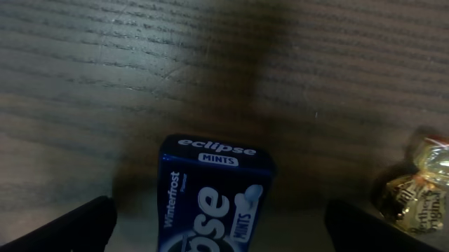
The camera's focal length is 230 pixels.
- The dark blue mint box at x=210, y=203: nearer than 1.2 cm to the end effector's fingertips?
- No
